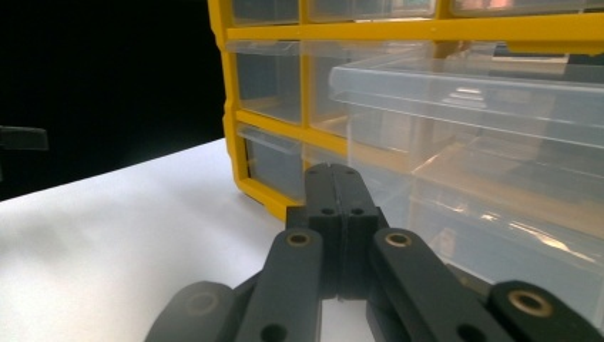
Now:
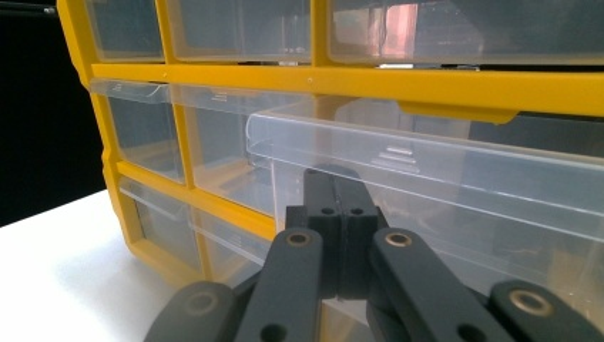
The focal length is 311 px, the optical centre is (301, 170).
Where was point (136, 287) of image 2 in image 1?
[244, 212]
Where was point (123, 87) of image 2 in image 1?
[257, 45]
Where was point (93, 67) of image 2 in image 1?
[228, 31]
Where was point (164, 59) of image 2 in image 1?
[298, 21]
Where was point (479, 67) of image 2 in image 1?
[582, 10]
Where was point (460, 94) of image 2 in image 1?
[562, 32]
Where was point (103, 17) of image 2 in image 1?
out of view
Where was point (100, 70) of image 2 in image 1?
[234, 33]
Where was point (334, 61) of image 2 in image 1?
[453, 15]
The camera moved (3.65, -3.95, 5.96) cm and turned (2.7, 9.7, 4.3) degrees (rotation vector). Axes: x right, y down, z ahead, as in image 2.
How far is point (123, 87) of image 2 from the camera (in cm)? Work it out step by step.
Match in image 1: (257, 45)
Lens distortion: small
Without the rotation = (257, 45) rotated by (-2.7, -9.7, -4.3) degrees = (194, 63)
Shift in x = 194 − 123 = 71 px
Pixels from centre = 194 − 301 = -107 px
Depth = (focal length × move right − pixels from centre × move ahead) / shift = (311 × 3.65 − (-107) × 5.96) / 71 = (1135.15 − (-637.72)) / 71 = 1772.87 / 71 = 25.0 cm
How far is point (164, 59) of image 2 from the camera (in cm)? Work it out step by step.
Match in image 1: (298, 21)
Lens distortion: small
Without the rotation = (298, 21) rotated by (-2.7, -9.7, -4.3) degrees = (235, 39)
Shift in x = 235 − 164 = 71 px
Pixels from centre = 235 − 301 = -66 px
Depth = (focal length × move right − pixels from centre × move ahead) / shift = (311 × 3.65 − (-66) × 5.96) / 71 = (1135.15 − (-393.36)) / 71 = 1528.51 / 71 = 21.5 cm
